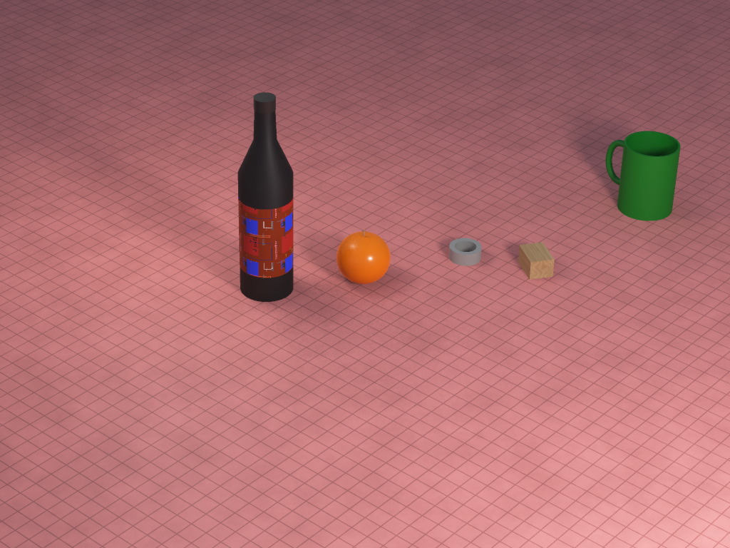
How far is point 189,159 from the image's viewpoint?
9.190ft

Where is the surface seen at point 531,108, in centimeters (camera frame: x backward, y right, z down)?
(-298.0, 28.5, -28.3)

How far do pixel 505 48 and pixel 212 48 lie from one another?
1.761 ft

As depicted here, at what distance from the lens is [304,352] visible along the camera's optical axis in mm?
2346

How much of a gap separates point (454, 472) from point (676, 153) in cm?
74.1

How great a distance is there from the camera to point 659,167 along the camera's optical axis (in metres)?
2.615

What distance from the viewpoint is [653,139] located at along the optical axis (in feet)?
8.793

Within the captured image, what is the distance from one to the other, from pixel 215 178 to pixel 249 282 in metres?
0.359

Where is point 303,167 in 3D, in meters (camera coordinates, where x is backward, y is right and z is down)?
(-2.787, -0.099, -0.171)

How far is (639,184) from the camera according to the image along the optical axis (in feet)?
8.645

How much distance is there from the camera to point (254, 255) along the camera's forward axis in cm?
241.2

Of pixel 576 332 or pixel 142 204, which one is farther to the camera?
pixel 142 204

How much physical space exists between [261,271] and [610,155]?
0.623m

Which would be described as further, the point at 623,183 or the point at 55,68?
the point at 55,68

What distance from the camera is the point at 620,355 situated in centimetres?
235.4

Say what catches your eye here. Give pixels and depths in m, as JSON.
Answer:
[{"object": "mug", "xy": [646, 174], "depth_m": 2.623}]

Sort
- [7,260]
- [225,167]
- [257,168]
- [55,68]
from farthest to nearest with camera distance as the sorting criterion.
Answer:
[55,68] → [225,167] → [7,260] → [257,168]

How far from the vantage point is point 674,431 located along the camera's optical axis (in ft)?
7.261
